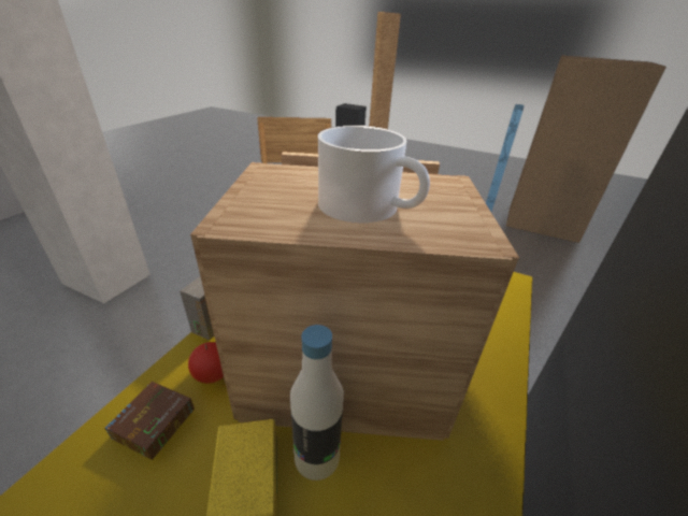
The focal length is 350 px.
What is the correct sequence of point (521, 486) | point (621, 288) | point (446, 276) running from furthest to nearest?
point (621, 288), point (521, 486), point (446, 276)

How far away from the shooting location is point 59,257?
6.029 ft

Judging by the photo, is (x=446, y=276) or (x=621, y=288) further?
(x=621, y=288)

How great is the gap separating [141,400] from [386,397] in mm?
347

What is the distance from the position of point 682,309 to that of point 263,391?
542 millimetres

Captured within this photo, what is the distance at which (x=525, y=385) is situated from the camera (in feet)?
1.90

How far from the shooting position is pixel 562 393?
757 millimetres

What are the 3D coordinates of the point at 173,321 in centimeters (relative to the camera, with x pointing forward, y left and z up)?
(180.3, 87.7, -32.9)

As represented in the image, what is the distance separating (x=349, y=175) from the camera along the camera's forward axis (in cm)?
34.1

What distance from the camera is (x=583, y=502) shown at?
0.54 m

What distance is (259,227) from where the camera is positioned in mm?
352

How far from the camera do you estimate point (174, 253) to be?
2316 mm

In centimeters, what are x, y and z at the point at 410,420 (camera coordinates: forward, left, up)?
(47.6, -9.0, -22.1)

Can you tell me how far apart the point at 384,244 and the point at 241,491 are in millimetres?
324

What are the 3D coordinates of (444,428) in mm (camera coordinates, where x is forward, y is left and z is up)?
(481, -138, -234)

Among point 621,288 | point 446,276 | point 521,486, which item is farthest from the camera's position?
point 621,288

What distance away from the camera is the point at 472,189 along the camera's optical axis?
45.5 cm

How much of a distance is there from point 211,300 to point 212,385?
24.7 cm

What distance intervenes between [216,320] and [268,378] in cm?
10.9

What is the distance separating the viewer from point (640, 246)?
0.60m

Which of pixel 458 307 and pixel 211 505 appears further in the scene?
pixel 211 505

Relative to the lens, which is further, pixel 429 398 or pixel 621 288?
pixel 621 288

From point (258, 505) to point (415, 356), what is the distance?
0.784ft
